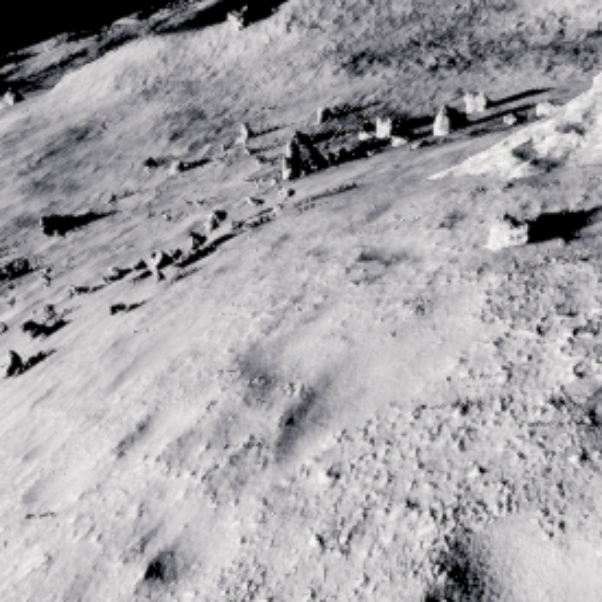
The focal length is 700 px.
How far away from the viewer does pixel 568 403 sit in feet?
11.3

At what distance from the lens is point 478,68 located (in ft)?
185

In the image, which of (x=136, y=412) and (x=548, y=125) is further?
(x=548, y=125)

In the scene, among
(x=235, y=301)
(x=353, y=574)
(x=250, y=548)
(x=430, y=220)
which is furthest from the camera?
(x=235, y=301)

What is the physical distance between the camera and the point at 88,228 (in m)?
48.3

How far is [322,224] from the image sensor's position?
37.0 feet

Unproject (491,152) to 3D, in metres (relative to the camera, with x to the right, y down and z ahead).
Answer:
(2.90, -2.20, 10.59)

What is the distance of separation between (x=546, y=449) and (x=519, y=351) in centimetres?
112

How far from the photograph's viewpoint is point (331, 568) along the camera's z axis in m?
3.25

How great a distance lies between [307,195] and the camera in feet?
64.2

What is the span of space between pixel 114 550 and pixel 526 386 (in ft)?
9.14

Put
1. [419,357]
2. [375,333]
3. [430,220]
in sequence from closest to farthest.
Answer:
[419,357], [375,333], [430,220]

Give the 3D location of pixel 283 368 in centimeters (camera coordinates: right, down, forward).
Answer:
(-12, 59, 599)

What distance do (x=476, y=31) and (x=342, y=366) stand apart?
7758 cm

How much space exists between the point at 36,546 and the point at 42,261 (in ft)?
122

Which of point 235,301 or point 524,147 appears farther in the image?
point 524,147

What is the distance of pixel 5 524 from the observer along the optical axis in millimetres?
6132

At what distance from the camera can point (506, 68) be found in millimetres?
52792

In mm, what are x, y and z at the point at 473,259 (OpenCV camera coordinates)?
(1595, -370, 6330)

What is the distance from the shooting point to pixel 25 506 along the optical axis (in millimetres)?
6250

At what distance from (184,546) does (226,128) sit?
68.1 meters

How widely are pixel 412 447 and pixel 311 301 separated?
12.3ft

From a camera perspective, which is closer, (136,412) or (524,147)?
(136,412)
